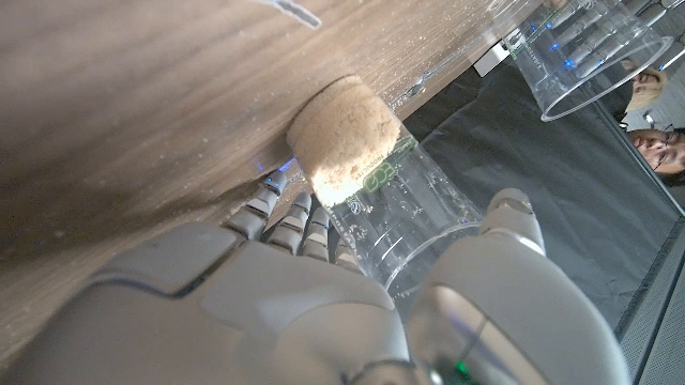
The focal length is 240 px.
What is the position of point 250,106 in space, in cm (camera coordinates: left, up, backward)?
(3.9, 3.5, -9.6)

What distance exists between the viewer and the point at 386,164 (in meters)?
0.133

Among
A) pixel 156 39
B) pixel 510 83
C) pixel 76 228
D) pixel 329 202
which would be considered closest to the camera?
pixel 156 39

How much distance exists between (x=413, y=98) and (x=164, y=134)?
1.416 feet

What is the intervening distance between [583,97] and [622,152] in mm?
1011

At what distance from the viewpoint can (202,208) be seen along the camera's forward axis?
0.492 ft

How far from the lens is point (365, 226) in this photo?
0.134 meters

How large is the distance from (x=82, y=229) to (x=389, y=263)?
0.128m

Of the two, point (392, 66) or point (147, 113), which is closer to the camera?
point (147, 113)

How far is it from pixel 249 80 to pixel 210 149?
35mm

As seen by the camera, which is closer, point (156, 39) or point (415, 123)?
point (156, 39)

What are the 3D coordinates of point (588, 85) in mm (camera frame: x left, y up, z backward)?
(-237, 105, -234)

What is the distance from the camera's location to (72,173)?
6.3 centimetres

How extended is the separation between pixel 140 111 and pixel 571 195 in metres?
1.054

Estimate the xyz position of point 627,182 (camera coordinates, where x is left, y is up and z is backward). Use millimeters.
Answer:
(-1000, 61, -847)

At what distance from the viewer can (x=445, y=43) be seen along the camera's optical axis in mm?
248

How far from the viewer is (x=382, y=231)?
0.131m

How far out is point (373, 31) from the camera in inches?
4.55

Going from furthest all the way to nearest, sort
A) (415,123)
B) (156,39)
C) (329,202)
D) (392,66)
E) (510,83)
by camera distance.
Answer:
1. (510,83)
2. (415,123)
3. (392,66)
4. (329,202)
5. (156,39)

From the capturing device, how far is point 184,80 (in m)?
0.064

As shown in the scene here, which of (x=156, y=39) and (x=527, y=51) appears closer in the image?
(x=156, y=39)

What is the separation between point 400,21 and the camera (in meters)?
0.129

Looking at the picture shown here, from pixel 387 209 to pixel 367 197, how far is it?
13 millimetres
